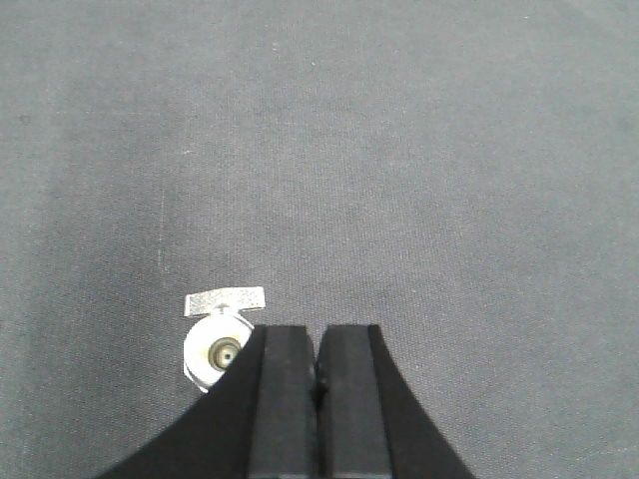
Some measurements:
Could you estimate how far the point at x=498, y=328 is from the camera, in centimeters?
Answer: 35.2 centimeters
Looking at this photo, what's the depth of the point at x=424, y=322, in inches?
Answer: 13.8 inches
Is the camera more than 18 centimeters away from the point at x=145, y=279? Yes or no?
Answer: Yes
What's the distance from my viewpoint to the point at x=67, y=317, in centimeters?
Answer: 33.5 centimeters
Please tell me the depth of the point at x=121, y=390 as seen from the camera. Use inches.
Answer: 12.4 inches
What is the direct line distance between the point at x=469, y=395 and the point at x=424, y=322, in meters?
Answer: 0.054 meters
